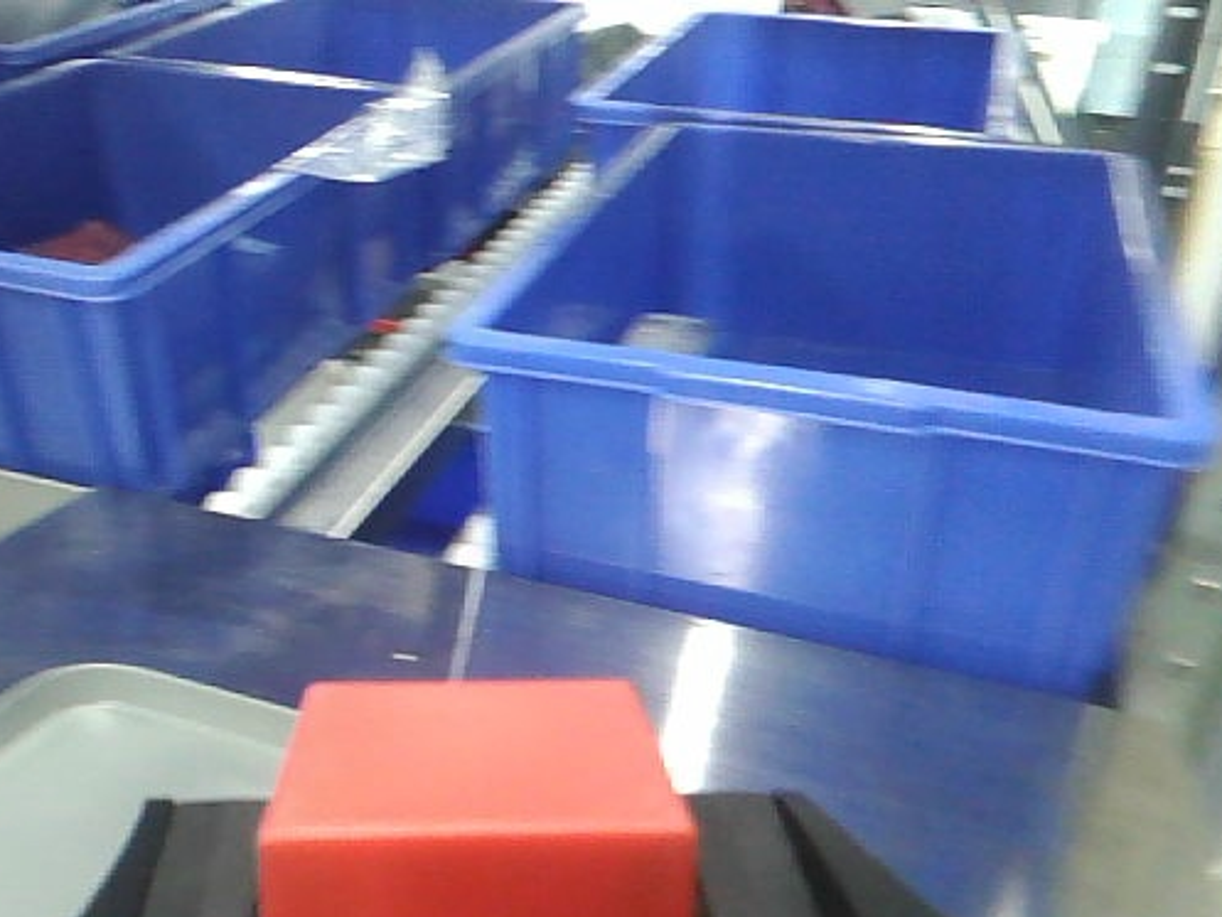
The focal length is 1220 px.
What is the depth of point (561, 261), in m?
0.735
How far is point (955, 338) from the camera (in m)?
0.972
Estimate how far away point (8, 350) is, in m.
0.721
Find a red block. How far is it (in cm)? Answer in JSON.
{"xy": [480, 846], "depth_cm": 9.1}
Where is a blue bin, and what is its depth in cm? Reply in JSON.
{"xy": [923, 428], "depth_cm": 57.3}
